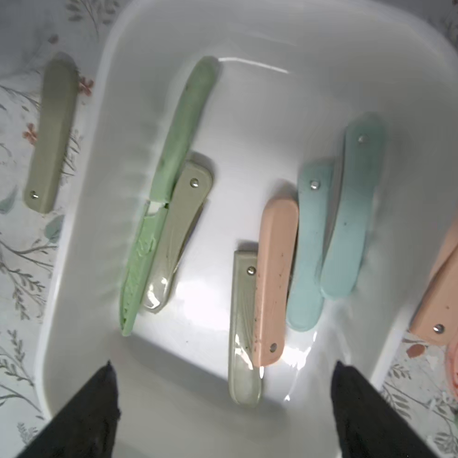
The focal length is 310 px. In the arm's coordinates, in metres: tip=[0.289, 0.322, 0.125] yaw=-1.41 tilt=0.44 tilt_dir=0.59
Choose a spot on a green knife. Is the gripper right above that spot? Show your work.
Green knife: pixel (202, 79)
Spot straight below the gripper: (262, 285)
Error right in the picture ~ -0.040 m
Error up in the picture ~ 0.117 m
Picture right, in the arm's axes = (cos(yaw), sin(yaw)) = (cos(-1.41), sin(-1.41)) = (0.160, -0.987)
Picture up, in the arm's axes = (-sin(yaw), cos(yaw)) = (0.987, 0.160)
Move = error right * picture right + error up * picture up = -0.040 * (0.160, -0.987) + 0.117 * (0.987, 0.160) = (0.109, 0.058) m
New position = tip + move = (0.289, 0.322) + (0.109, 0.058) = (0.398, 0.380) m
Distance to move = sqrt(0.109**2 + 0.058**2) = 0.123 m
Lined up (within 0.02 m)? 0.123 >= 0.02, so no
